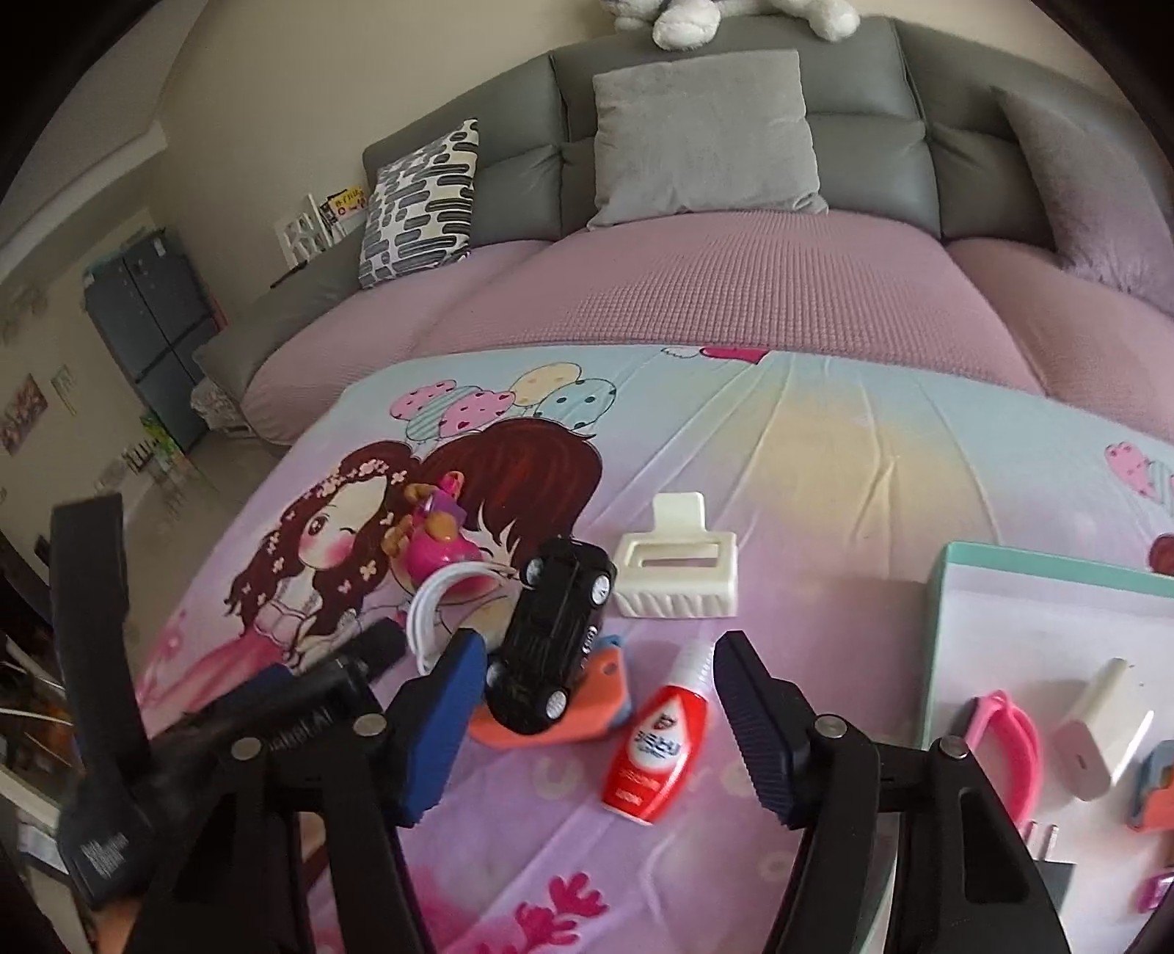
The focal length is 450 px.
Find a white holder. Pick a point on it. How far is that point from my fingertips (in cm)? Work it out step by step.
Where the fingertips would meet: pixel (598, 643), depth ≈ 12.9 cm
White holder: pixel (678, 573), depth ≈ 17.2 cm
Ahead = object depth - fingertip depth = 17.2 - 12.9 = 4.3 cm
Right of the fingertips ≈ 3.1 cm
Down from the fingertips ≈ -1.5 cm
Distance = √(ahead² + right² + down²) = √(4.3² + 3.1² + (-1.5)²) = 5.5 cm
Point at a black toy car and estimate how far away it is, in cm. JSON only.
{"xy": [551, 638], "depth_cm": 15.4}
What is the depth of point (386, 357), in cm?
61.9
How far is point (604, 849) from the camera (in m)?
0.135
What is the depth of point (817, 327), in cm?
32.0
